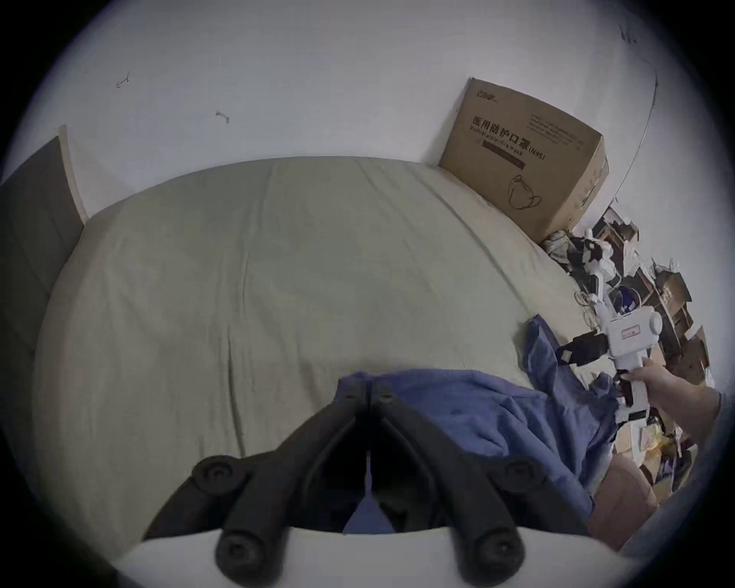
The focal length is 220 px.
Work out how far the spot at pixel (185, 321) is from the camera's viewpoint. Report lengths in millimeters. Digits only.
207
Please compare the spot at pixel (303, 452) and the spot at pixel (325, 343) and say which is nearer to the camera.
spot at pixel (303, 452)
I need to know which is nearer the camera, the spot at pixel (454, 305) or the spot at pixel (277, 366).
spot at pixel (277, 366)
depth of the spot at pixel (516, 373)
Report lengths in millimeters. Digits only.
261
